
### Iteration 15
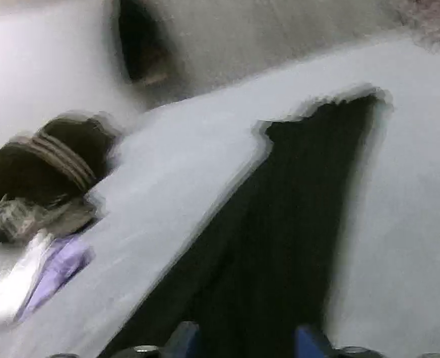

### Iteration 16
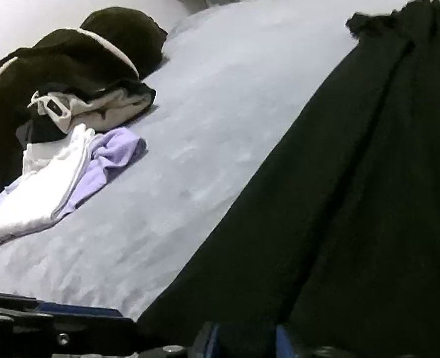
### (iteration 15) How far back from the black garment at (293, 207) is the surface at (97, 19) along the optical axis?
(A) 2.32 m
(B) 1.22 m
(A) 2.32 m

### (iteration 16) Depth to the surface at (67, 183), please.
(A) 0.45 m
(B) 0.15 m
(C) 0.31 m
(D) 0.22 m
(A) 0.45 m

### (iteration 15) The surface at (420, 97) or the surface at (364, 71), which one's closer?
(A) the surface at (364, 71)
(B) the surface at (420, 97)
(B) the surface at (420, 97)

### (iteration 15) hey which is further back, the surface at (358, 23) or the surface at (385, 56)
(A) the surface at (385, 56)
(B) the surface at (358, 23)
(B) the surface at (358, 23)

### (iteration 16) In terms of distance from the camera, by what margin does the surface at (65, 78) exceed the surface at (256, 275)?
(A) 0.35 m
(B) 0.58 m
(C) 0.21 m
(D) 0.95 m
(B) 0.58 m

